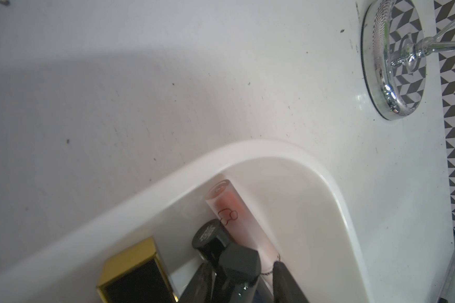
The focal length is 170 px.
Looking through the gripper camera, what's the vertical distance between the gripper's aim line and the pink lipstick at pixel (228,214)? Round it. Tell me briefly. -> Around 2 cm up, I think.
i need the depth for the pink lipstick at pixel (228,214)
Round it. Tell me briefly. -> Approximately 10 cm.
